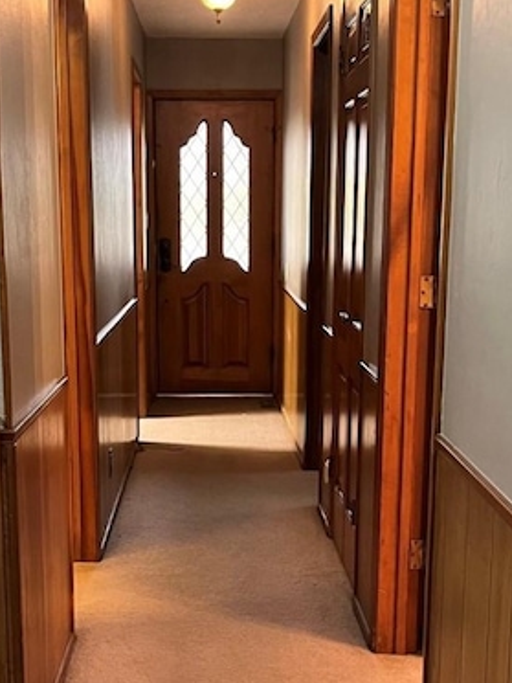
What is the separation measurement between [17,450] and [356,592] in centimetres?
159

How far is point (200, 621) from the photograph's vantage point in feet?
11.8

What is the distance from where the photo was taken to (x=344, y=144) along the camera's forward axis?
4334 millimetres

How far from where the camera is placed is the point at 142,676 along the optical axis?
315 cm

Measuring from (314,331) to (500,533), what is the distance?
149 inches

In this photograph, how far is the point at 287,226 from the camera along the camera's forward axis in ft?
23.5

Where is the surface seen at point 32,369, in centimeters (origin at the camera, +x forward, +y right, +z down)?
(277, -55, 7)

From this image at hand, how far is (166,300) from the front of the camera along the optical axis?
8.02 meters

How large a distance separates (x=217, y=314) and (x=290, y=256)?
134cm

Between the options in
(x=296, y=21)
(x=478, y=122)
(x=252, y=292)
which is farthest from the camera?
(x=252, y=292)

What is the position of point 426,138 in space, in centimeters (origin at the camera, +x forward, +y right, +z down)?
(311, 46, -54)

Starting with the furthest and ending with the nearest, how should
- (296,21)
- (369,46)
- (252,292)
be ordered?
(252,292), (296,21), (369,46)

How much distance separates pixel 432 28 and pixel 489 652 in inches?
69.9

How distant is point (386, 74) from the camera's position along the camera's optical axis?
3267 millimetres

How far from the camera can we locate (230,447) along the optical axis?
6.41 meters

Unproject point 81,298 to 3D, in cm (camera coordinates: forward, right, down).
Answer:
(399, -61, -15)

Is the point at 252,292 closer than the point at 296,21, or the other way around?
the point at 296,21

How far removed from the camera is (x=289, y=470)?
5.77 meters

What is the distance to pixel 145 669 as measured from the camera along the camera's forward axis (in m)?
3.20

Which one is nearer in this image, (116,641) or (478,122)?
(478,122)

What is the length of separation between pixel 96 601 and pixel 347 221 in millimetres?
1636

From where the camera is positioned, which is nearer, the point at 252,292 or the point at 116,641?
the point at 116,641

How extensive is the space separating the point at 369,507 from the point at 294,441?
3.00 metres
